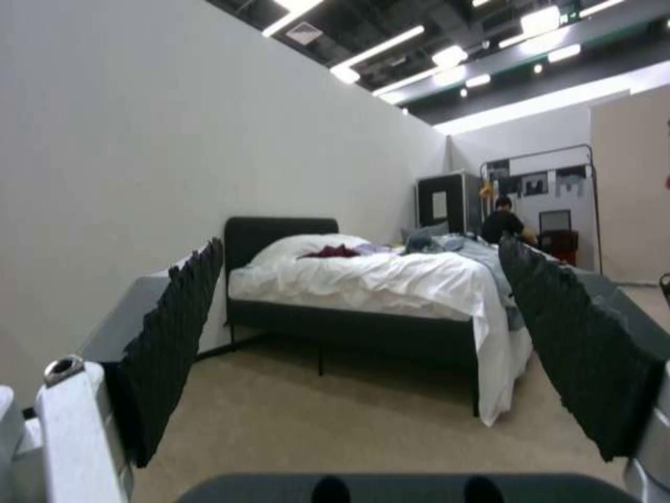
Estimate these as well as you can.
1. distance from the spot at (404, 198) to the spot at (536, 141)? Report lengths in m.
About 2.2 m
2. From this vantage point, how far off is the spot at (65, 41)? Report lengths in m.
About 2.0 m
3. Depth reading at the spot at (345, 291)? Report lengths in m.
About 2.0 m
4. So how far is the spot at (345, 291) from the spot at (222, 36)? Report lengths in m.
About 2.0 m
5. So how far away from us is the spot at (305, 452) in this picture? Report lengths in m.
About 1.4 m
